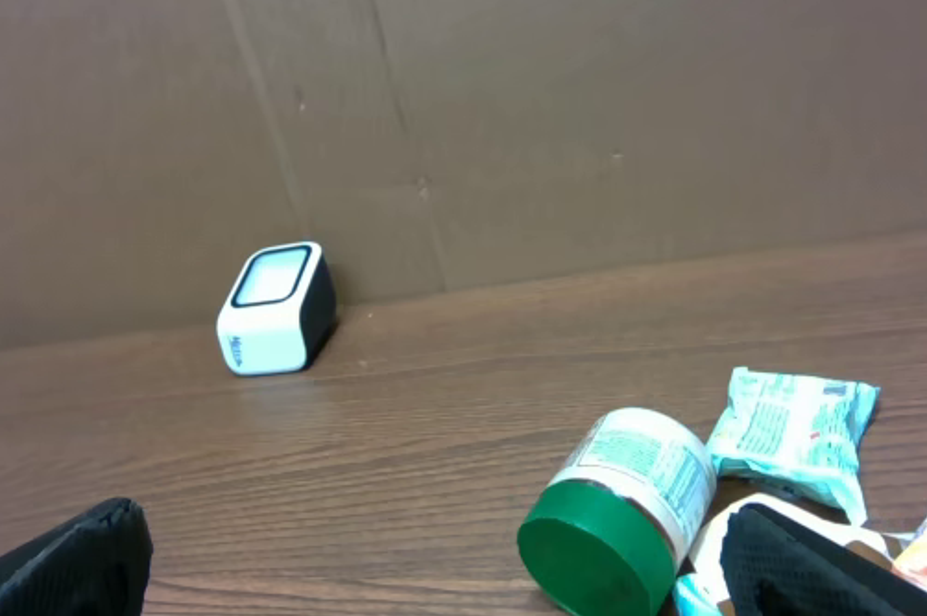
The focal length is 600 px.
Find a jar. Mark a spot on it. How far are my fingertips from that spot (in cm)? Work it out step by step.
Where the fingertips would meet: pixel (440, 531), depth ~ 9.5 cm
Jar: pixel (613, 522), depth ~ 24.4 cm
Ahead = object depth - fingertip depth = 24.4 - 9.5 = 14.9 cm
Right of the fingertips ~ 7.1 cm
Down from the fingertips ~ 5.2 cm
Straight-line distance = sqrt(ahead**2 + right**2 + down**2) = sqrt(14.9**2 + 7.1**2 + 5.2**2) = 17.3 cm
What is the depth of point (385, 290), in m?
0.685
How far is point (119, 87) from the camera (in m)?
0.632
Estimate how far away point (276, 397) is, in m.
0.533
